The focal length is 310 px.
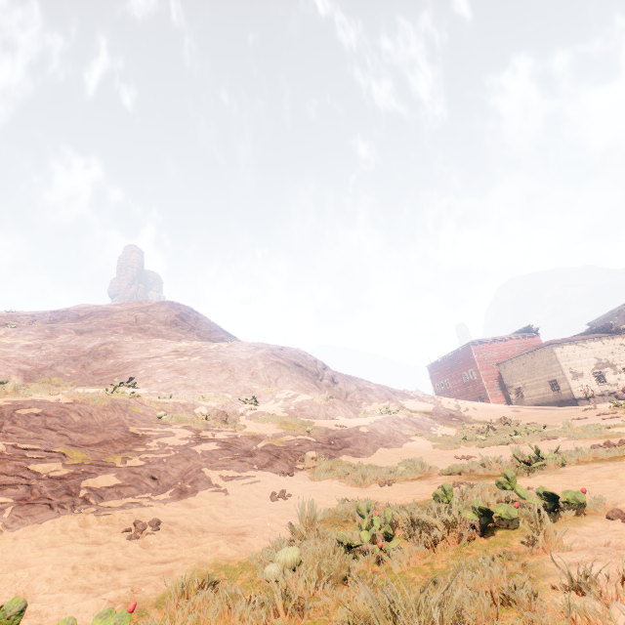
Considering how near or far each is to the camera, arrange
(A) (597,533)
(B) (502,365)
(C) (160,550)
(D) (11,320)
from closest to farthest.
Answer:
(A) (597,533), (C) (160,550), (D) (11,320), (B) (502,365)

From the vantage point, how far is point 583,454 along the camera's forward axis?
6.23m

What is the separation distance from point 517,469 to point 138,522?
6.87 m

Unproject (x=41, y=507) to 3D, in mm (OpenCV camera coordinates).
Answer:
(-4580, 3293, 5281)

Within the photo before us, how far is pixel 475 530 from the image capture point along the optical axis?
3.31 metres

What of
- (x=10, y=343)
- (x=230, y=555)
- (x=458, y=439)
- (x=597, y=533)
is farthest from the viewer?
(x=10, y=343)

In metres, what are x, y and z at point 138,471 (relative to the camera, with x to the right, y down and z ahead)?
(-3.94, 3.59, 7.07)

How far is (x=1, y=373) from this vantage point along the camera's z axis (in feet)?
54.3

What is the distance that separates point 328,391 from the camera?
2780 centimetres

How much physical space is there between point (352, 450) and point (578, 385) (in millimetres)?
37166

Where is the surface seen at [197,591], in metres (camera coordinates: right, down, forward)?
(-1.07, 2.59, 2.91)

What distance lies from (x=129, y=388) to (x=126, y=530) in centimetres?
1328

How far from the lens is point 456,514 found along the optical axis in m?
3.16

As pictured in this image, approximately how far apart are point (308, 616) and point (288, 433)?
361 inches

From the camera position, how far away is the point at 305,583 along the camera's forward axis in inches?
109

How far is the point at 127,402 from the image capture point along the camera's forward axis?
1080cm

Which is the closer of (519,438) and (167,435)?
(167,435)

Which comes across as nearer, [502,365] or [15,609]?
[15,609]

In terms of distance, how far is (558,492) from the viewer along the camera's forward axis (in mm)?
4418

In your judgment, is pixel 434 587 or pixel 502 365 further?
pixel 502 365

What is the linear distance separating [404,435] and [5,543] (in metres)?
13.5

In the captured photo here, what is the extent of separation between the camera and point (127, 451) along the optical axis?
784 centimetres

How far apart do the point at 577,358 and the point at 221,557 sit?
149ft
